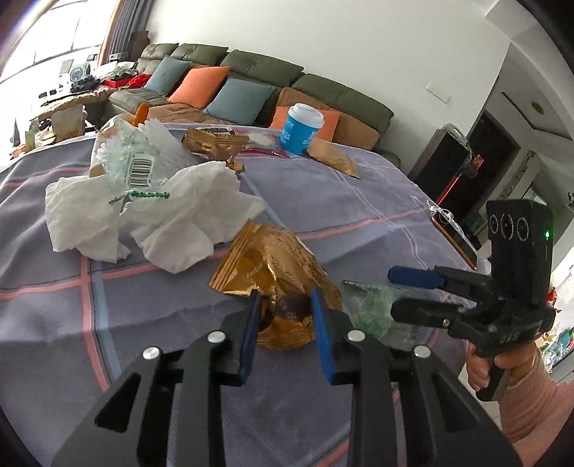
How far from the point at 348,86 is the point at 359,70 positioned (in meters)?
0.159

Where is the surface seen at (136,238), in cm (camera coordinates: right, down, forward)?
(-9.7, 0.0, 11.7)

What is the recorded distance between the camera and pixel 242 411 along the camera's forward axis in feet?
0.288

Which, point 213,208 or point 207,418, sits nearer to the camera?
point 207,418

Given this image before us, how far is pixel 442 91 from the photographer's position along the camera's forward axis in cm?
99.6

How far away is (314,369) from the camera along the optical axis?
120 mm

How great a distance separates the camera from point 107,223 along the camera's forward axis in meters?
0.106

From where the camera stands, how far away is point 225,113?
1.243m

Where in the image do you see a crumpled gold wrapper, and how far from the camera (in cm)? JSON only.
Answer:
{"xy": [273, 266], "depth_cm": 12.2}

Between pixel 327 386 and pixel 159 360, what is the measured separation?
0.101 m

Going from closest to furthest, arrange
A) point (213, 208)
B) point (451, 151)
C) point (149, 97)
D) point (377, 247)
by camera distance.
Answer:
point (213, 208)
point (377, 247)
point (451, 151)
point (149, 97)

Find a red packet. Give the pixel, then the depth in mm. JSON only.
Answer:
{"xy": [262, 142], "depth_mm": 310}

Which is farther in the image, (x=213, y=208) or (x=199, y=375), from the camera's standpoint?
(x=213, y=208)

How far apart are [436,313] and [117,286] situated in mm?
201

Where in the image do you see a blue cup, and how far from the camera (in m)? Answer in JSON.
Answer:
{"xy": [300, 128], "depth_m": 0.309}

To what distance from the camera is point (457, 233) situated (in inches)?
16.04

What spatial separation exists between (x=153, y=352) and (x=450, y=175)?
1.570 meters

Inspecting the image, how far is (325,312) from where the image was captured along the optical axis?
0.316 feet

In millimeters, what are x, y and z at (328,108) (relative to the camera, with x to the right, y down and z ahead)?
(254, -828, 1220)

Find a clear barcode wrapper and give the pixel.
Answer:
[133,162]

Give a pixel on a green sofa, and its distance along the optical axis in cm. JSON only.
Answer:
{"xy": [273, 77], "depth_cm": 127.8}

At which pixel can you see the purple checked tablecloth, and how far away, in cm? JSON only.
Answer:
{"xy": [359, 208], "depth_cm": 28.6}

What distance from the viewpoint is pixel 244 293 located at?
12.2cm
